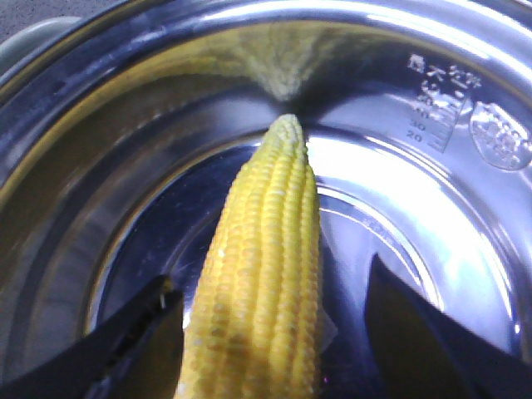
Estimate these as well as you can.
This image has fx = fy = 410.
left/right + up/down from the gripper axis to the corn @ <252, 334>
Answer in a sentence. The alignment correction needed for the corn @ <252, 334> in the tool frame is 7 millimeters left and 20 millimeters down.
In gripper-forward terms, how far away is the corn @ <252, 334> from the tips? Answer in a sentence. In the gripper's forward direction, the gap from the tips to the corn @ <252, 334> measures 11 millimeters.
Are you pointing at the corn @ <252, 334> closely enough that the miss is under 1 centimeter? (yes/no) No
